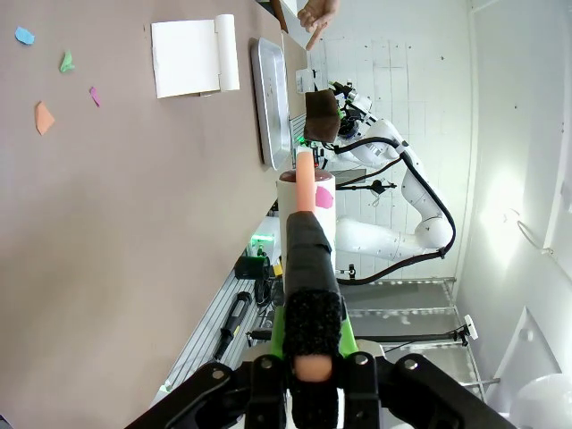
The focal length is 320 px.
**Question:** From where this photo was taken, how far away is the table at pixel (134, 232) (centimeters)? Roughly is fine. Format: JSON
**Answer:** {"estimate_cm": 34}

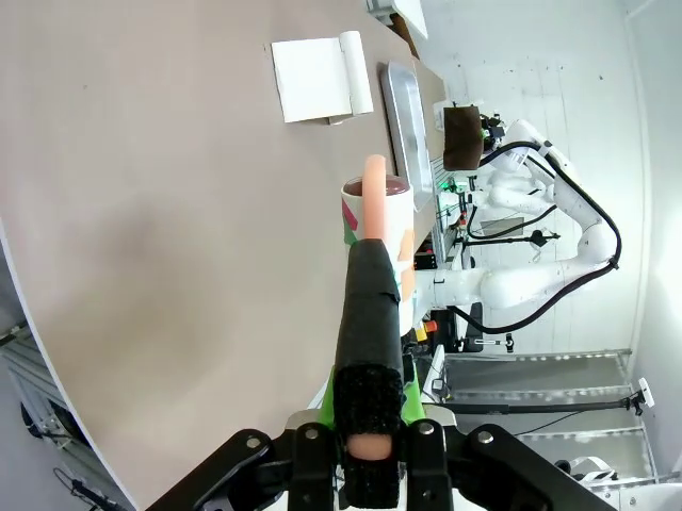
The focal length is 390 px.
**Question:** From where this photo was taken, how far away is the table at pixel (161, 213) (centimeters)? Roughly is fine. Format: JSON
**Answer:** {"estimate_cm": 27}

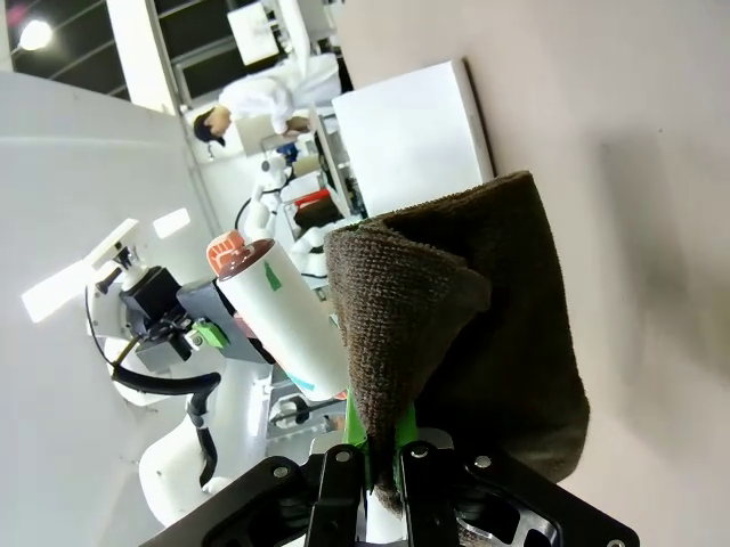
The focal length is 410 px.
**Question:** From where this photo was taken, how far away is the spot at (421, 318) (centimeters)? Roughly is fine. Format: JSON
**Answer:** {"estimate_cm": 12}

